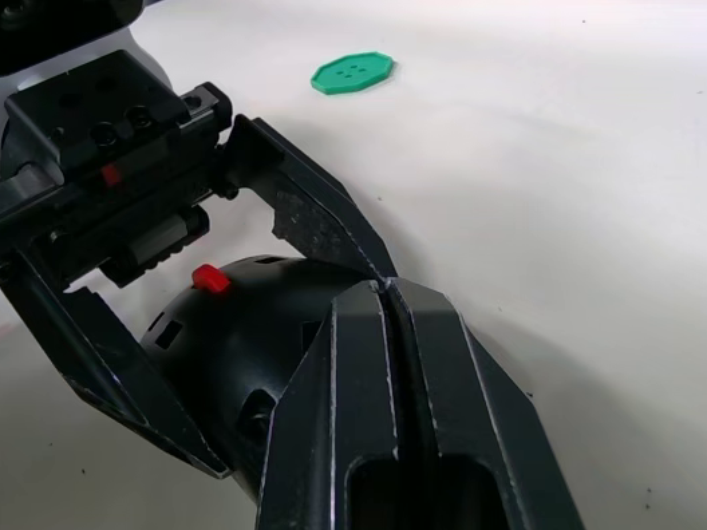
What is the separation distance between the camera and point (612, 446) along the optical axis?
0.110m

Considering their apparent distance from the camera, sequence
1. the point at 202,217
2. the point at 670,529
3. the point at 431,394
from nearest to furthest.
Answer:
the point at 431,394 → the point at 670,529 → the point at 202,217

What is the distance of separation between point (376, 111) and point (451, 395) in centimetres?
20.4

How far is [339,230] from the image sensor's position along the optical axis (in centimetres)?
13.5

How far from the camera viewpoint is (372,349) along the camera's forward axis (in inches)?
2.74

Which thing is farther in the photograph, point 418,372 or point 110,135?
point 110,135

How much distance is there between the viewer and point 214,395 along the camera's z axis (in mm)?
111

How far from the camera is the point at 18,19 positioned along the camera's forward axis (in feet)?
0.359

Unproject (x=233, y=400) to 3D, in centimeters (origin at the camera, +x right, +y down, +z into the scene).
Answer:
(-2.5, 2.9, 10.8)

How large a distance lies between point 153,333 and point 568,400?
0.339 feet

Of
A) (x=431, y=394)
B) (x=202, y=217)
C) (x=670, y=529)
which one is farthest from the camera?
(x=202, y=217)

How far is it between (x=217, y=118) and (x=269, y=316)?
64 millimetres

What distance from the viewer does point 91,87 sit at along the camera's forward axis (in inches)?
5.19

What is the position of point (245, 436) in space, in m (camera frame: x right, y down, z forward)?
(-0.022, 0.035, 0.104)

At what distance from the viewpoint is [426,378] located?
6.6 cm

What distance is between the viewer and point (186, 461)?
0.106 m

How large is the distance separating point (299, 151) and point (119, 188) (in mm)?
50

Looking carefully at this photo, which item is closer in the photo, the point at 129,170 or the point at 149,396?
the point at 149,396

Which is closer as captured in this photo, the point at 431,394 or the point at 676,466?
the point at 431,394

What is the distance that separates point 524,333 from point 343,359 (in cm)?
8.2

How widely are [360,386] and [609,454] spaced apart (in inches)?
2.89

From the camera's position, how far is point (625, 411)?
0.115m

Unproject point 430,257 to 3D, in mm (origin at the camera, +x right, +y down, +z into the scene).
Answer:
(24, -3, 163)
